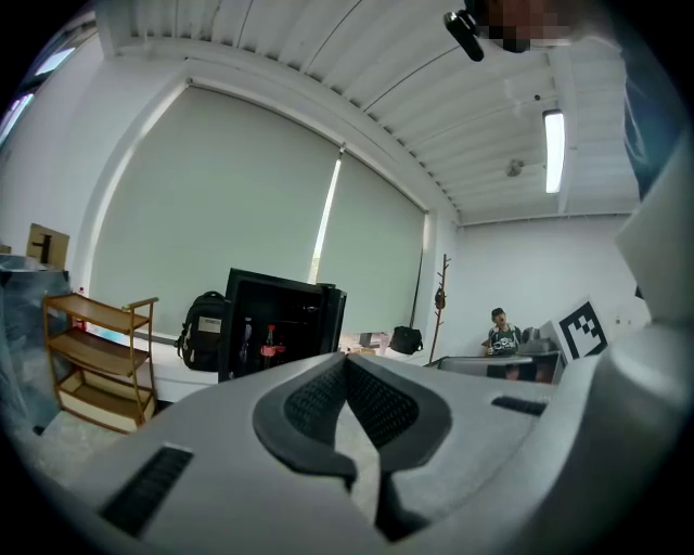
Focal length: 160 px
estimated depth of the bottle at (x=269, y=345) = 0.621 meters
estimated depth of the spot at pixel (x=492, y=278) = 2.286 meters
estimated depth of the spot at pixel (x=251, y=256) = 1.098 meters
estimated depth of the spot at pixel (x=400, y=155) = 1.728 meters
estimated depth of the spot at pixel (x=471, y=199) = 2.313 meters
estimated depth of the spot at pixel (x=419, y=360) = 2.131 meters
